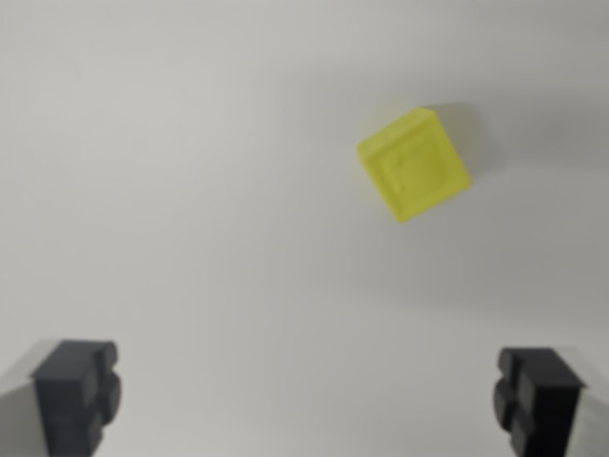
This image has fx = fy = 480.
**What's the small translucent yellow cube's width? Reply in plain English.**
Roughly 0.054 m.

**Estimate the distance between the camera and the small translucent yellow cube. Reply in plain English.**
0.316 m, roughly.

